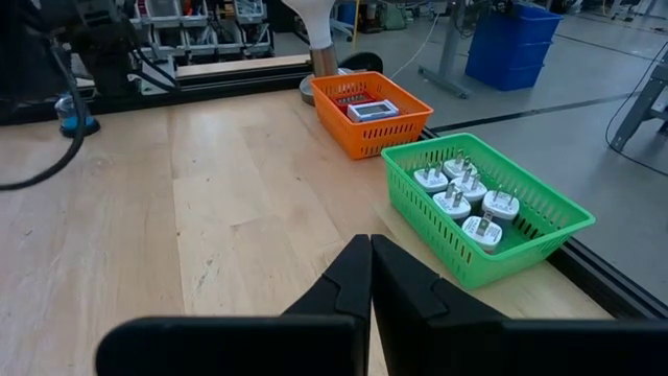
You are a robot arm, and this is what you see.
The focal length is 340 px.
Compare the depth of pixel (x=515, y=138) and pixel (x=518, y=288). Which is farther?
(A) pixel (x=515, y=138)
(B) pixel (x=518, y=288)
Answer: (A)
How far into the scene is pixel (x=570, y=63), counting from the camera?
(A) 3.5 ft
(B) 1.9 ft
(C) 6.4 ft
(D) 11.9 ft
Answer: (D)
Pixel (x=610, y=92): more than 20 ft from the lens or not?
(A) No
(B) Yes
Answer: (A)
Compute the norm of the vector from pixel (x=641, y=67) to pixel (x=570, y=63).
(A) 2.3 ft
(B) 1.6 ft
Answer: (A)
What's the z-distance of pixel (x=268, y=310) from the camera?
(A) 0.8 ft
(B) 0.3 ft
(C) 0.5 ft
(D) 0.1 ft
Answer: (A)
how far away is pixel (x=428, y=222) from the camera in this shot
(A) 0.6 ft
(B) 0.4 ft
(C) 1.0 ft
(D) 1.5 ft
Answer: (C)
Find the depth of pixel (x=641, y=67).
(A) 6.2 ft
(B) 11.6 ft
Answer: (B)
